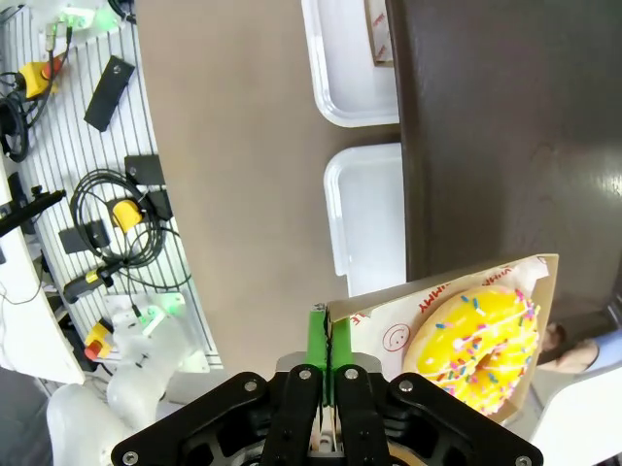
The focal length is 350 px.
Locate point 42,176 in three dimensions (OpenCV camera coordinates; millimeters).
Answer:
(-657, -160, 666)

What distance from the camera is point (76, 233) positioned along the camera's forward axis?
69.5cm

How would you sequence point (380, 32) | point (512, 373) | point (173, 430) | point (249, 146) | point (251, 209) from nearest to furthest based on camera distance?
point (173, 430)
point (512, 373)
point (380, 32)
point (249, 146)
point (251, 209)

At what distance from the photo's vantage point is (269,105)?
0.446m

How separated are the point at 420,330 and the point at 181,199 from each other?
0.440 metres

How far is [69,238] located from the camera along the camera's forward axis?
27.61 inches

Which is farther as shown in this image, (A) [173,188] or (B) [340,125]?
(A) [173,188]

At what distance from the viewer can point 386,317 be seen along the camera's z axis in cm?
15.9

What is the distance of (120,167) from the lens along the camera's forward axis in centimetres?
64.4

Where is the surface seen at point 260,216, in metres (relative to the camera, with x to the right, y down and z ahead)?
(-0.075, -0.036, 0.511)

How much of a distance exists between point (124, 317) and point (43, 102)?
1.773ft

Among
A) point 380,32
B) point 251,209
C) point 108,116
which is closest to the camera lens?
point 380,32

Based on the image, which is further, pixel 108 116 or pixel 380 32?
pixel 108 116

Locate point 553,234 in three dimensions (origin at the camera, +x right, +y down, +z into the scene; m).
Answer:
(0.255, -0.008, 0.311)

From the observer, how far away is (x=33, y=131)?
2.030 ft

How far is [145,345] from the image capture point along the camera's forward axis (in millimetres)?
669

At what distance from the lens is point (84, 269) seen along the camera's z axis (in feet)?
2.442

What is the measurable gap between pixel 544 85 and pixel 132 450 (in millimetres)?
381

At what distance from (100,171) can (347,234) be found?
1.704ft

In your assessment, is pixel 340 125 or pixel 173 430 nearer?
pixel 173 430

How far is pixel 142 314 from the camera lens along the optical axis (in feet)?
2.426

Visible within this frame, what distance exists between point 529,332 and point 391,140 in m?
0.338

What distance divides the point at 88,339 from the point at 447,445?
940 millimetres
